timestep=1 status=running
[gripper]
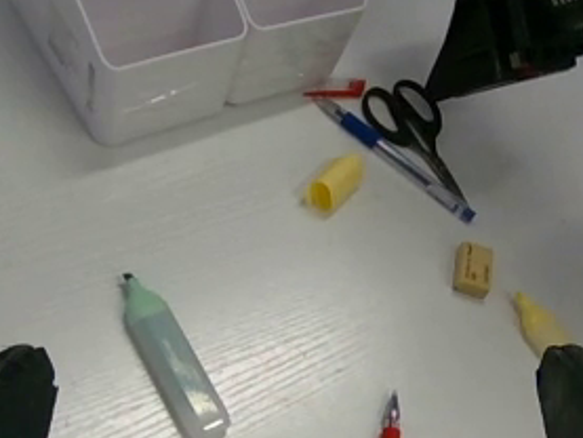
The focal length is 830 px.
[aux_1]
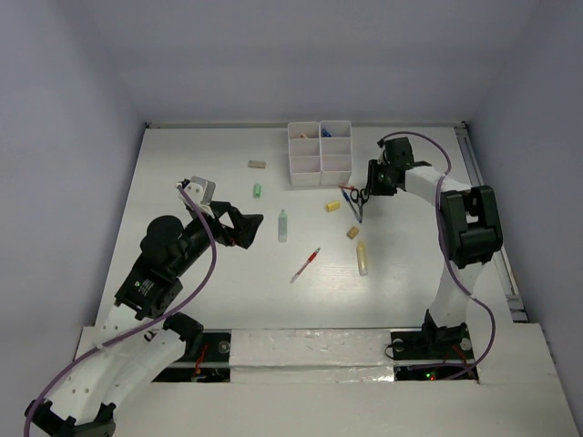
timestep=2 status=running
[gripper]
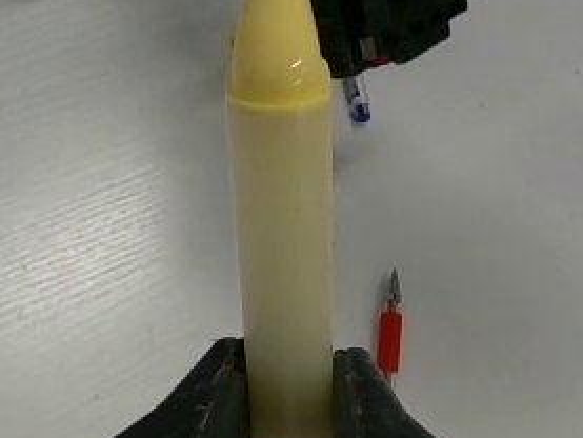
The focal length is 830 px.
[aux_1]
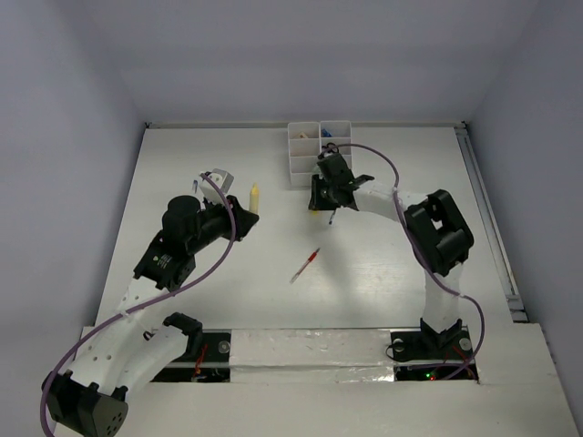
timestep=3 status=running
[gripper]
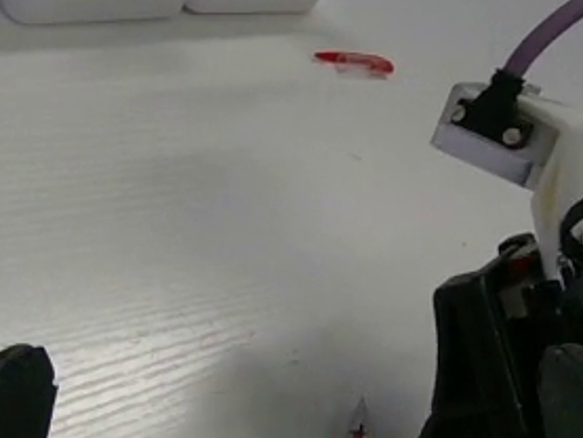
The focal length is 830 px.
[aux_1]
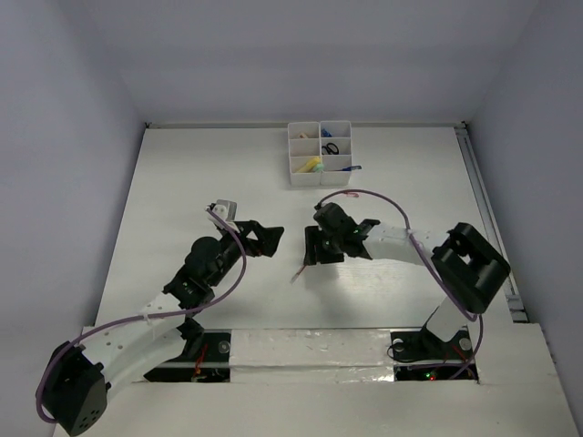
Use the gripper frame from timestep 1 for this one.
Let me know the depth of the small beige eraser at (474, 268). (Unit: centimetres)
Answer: 52.3 centimetres
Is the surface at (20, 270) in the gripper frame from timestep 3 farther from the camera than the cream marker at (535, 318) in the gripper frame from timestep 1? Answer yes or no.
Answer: no
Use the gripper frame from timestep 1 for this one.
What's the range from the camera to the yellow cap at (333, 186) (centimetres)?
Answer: 52.1 centimetres
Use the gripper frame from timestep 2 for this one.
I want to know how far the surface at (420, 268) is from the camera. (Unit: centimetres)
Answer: 42.6 centimetres
